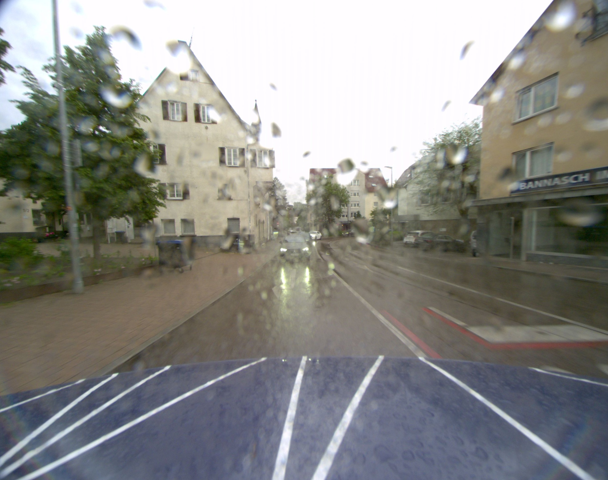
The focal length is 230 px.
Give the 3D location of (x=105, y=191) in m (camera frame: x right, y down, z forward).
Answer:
(-6.61, -1.61, 7.64)

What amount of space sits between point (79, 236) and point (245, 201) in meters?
14.5

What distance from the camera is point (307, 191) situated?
64278 mm

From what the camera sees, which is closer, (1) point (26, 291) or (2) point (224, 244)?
(1) point (26, 291)

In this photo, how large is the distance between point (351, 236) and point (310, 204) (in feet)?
41.0

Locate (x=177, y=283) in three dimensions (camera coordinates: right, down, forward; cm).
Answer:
(-444, 153, 798)

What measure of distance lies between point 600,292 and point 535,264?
4561mm

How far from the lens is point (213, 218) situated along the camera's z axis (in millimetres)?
18127

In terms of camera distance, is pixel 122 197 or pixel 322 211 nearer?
pixel 122 197

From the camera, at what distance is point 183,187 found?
57.3 feet

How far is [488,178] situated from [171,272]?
51.7 ft

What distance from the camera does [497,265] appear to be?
34.7 feet

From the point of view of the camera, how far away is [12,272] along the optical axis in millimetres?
6520

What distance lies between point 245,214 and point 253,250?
9.96 ft

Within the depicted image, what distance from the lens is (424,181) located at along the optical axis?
2463cm

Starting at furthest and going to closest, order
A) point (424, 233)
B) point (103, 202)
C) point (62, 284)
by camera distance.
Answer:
1. point (424, 233)
2. point (103, 202)
3. point (62, 284)

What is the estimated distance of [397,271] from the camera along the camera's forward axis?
9820 mm

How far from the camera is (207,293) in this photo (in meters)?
6.83

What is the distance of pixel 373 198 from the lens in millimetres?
60471

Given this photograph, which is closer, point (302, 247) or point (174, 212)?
point (302, 247)

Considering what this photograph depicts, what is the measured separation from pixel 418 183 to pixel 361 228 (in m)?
34.3

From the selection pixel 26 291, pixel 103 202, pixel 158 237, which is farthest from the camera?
pixel 158 237

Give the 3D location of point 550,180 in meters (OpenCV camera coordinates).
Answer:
(10.06, -2.43, 9.21)
